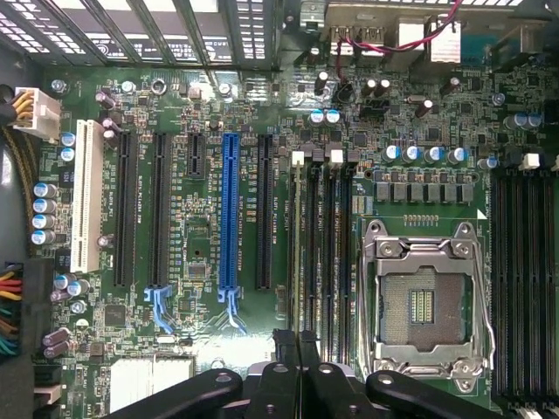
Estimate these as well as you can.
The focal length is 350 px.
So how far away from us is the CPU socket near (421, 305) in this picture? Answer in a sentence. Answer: From where the picture was taken, the CPU socket near (421, 305) is about 20.5 centimetres away.
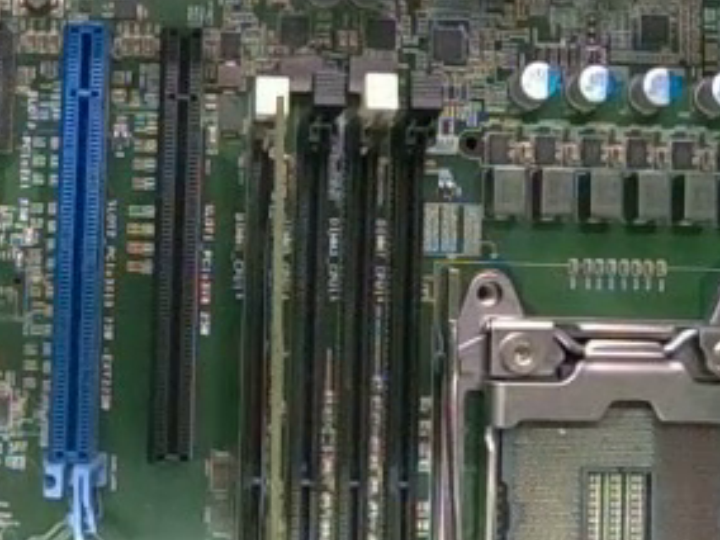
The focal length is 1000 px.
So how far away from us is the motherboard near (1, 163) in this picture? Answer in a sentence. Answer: From where the picture was taken, the motherboard near (1, 163) is about 20.6 centimetres away.
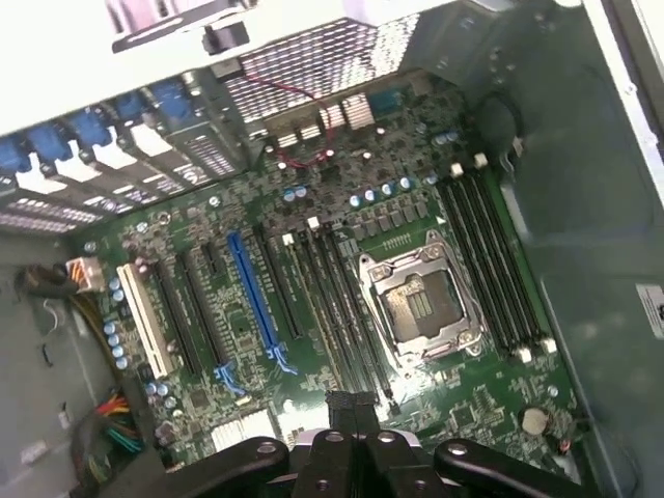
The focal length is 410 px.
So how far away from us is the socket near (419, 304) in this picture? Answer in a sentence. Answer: From where the picture was taken, the socket near (419, 304) is about 31.5 centimetres away.
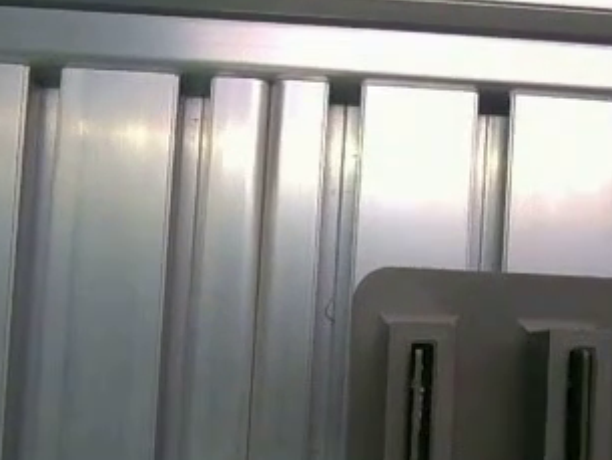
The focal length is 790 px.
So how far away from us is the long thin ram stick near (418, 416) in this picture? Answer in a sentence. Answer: From where the picture was taken, the long thin ram stick near (418, 416) is about 17.1 centimetres away.
